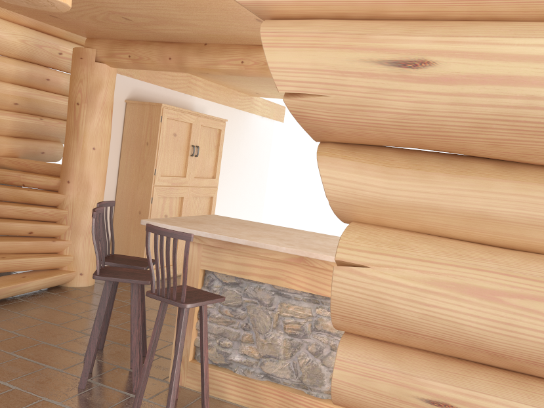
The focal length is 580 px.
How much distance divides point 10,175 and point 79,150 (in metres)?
0.95

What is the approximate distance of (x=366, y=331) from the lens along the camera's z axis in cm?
234

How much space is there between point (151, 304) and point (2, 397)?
2882mm

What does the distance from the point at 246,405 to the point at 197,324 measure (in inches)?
28.0

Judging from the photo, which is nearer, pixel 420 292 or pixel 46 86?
pixel 420 292

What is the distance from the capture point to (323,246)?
437 cm

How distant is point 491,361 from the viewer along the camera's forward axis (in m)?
2.19

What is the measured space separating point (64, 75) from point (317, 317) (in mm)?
5928

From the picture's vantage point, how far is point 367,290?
2.24 meters

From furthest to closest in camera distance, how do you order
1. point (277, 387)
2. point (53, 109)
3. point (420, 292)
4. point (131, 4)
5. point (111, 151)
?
point (53, 109) → point (111, 151) → point (131, 4) → point (277, 387) → point (420, 292)

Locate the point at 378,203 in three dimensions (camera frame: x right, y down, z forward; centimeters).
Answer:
(43, 0, 234)

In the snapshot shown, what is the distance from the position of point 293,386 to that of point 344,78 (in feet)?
8.95

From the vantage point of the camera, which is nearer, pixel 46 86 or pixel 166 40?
pixel 166 40

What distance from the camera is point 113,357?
4.99m

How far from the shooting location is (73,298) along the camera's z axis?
260 inches

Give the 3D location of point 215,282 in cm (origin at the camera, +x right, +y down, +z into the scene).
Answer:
(-44, 61, 451)

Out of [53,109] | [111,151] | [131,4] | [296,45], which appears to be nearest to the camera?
[296,45]

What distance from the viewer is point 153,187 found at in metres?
7.65

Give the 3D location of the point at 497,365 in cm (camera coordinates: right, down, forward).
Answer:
(84, 60, 220)

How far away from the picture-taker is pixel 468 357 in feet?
7.30

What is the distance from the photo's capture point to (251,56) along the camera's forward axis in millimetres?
6121

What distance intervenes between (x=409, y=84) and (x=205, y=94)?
777cm

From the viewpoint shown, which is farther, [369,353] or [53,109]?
[53,109]
